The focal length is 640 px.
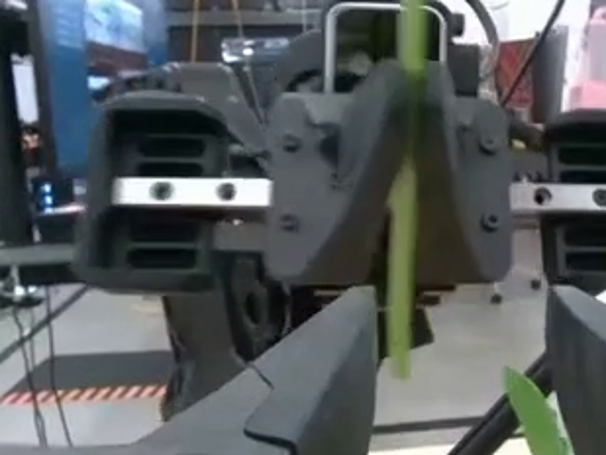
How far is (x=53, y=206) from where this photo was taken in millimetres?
1175

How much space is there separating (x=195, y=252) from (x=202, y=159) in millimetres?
31

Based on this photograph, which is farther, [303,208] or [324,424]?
[303,208]

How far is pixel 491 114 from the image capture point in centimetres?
19.4

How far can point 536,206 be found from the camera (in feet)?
0.648

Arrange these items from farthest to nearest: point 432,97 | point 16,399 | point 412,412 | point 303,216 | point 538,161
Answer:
point 16,399, point 412,412, point 538,161, point 303,216, point 432,97

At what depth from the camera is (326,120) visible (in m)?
0.183

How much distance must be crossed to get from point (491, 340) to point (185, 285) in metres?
3.112

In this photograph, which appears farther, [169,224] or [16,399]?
[16,399]

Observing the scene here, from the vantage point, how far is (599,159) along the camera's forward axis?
0.698ft

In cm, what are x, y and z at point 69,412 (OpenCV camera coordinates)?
(-91.6, 74.0, 272.3)

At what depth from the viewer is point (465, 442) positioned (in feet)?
1.677

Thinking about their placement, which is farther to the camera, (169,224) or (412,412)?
(412,412)

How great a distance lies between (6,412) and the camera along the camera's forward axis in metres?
2.763

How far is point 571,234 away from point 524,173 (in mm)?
27

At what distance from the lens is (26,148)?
1172 millimetres

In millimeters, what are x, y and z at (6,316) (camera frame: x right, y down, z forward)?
(-1672, 510, 3954)

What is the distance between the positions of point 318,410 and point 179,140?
0.544 feet

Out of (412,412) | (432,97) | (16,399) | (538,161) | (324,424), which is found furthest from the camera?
(16,399)

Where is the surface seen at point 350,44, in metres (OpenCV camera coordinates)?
(0.017, -0.066, 0.229)

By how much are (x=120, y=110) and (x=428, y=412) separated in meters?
2.442

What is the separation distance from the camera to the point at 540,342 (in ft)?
9.889

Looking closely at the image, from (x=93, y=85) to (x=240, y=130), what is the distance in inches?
40.42
